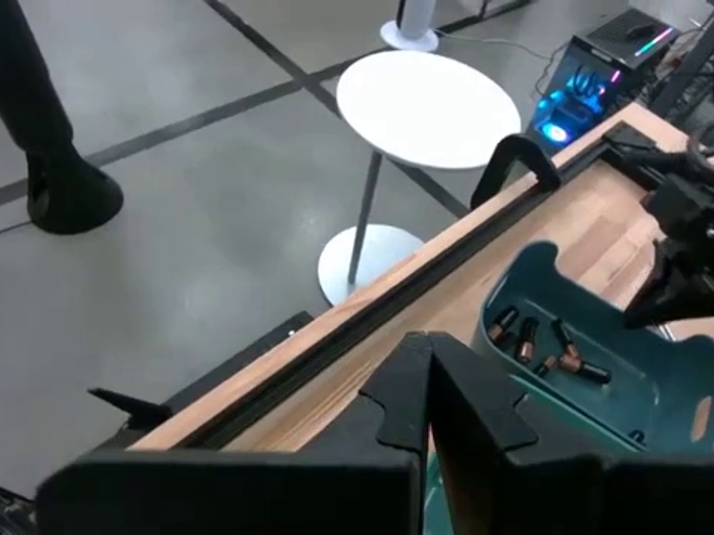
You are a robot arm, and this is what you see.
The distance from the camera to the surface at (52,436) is 1.17 meters.
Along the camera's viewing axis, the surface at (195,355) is 1.34 meters out.
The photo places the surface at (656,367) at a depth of 0.47 meters.
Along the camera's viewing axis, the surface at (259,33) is 2.33 meters out.
